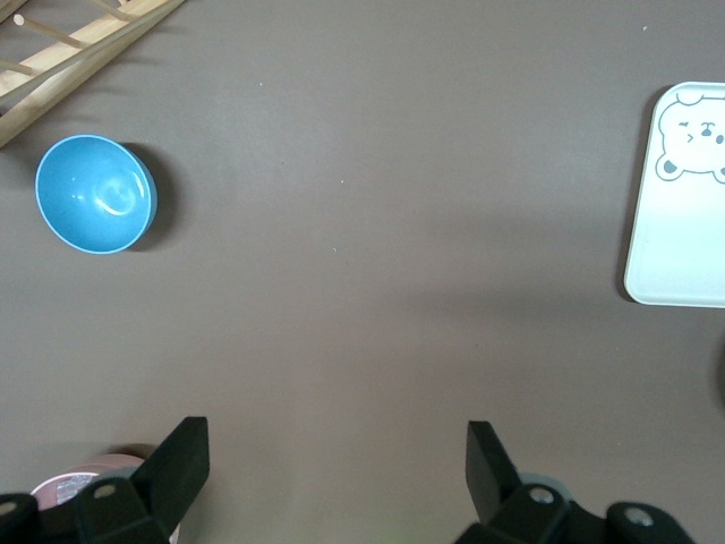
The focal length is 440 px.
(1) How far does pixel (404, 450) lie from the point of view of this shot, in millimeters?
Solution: 619
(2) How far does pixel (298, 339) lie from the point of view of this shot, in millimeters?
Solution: 587
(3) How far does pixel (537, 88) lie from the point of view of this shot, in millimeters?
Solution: 517
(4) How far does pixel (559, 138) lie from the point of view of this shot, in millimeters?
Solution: 529
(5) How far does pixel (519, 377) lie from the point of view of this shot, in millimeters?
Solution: 594
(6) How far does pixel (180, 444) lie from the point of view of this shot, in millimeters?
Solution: 129
